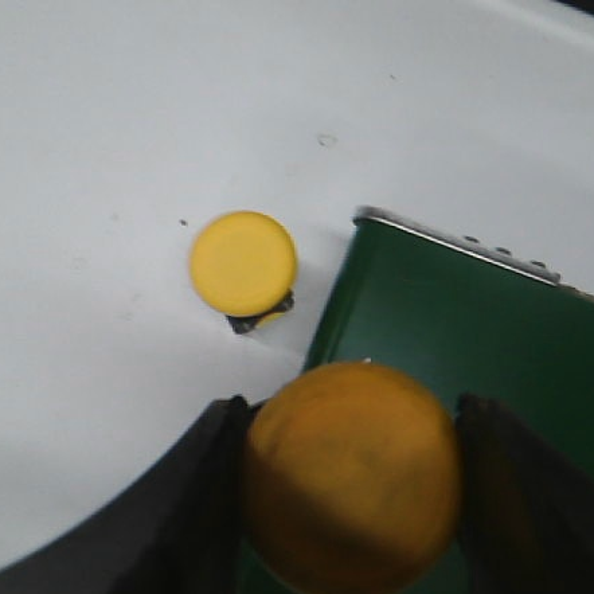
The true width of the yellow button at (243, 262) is 3.8 cm.
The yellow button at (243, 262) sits 23.5 cm from the camera.
